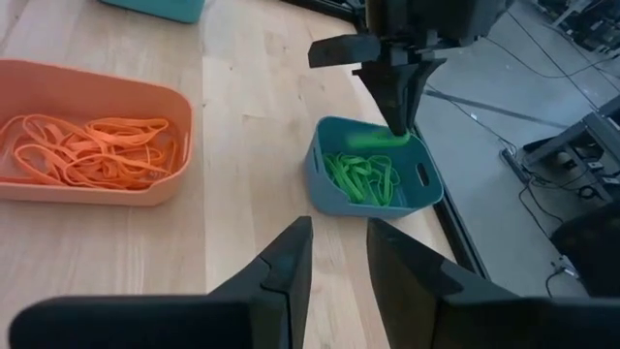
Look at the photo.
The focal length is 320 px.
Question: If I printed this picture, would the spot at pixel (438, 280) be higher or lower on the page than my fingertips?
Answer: lower

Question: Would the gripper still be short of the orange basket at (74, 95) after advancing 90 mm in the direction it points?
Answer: yep

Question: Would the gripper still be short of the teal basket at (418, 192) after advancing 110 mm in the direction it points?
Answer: yep

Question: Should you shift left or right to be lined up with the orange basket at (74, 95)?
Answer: left

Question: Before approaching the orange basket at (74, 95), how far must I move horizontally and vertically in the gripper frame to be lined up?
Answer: 216 mm to the left, then 26 mm up

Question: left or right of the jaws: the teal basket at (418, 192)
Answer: right

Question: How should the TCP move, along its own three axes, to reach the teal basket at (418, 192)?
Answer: 119 mm to the right, then 98 mm down, then 258 mm forward

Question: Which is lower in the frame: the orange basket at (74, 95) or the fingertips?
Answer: the fingertips

